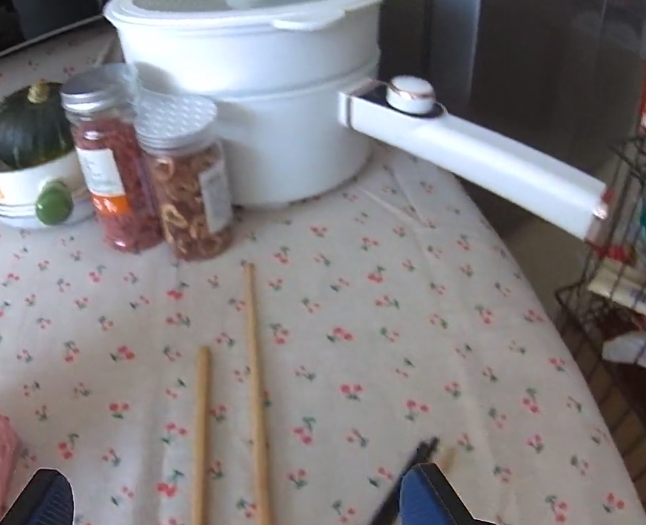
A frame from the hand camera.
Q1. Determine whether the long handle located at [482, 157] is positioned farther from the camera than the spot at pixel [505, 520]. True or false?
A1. true

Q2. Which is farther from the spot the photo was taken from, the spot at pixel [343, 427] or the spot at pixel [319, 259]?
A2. spot at pixel [319, 259]

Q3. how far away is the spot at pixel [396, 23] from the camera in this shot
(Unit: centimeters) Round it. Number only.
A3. 60

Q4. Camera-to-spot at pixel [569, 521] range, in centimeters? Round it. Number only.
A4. 25

